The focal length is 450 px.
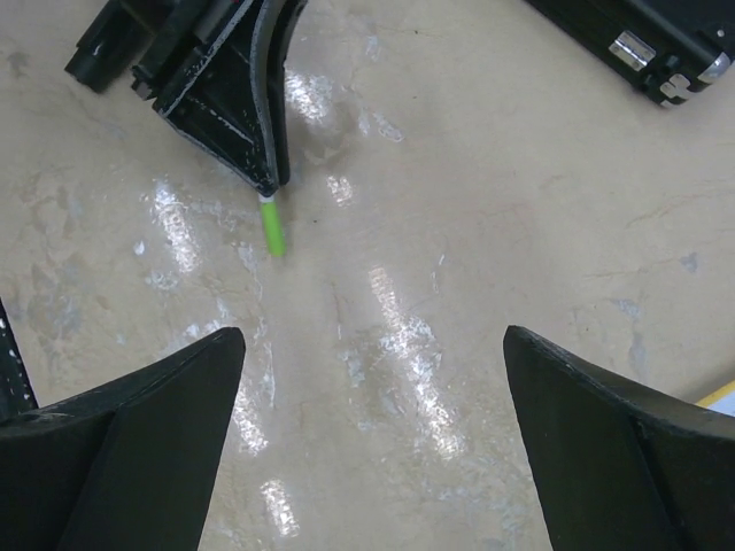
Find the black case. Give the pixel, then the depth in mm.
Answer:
(643, 35), 351 mm

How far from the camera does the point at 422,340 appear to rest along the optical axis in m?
0.356

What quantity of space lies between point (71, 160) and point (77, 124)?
30 millimetres

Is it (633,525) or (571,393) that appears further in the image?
(571,393)

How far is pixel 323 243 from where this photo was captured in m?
0.359

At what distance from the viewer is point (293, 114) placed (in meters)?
0.371

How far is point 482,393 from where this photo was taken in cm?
35.4

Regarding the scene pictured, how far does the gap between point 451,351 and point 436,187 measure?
134mm

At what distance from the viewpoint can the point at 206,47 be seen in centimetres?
24.1

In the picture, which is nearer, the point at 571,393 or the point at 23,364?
the point at 571,393

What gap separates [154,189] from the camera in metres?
0.355

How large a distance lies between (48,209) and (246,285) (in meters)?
0.165

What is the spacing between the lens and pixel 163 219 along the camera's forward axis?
353mm

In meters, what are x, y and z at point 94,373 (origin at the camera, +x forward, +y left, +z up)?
(0.335, 0.211, -0.068)

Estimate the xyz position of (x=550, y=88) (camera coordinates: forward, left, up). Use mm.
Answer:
(391, -152, 169)

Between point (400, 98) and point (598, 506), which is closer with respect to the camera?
point (598, 506)

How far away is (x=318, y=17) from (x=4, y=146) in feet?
0.895

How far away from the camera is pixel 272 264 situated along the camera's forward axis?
0.354 metres
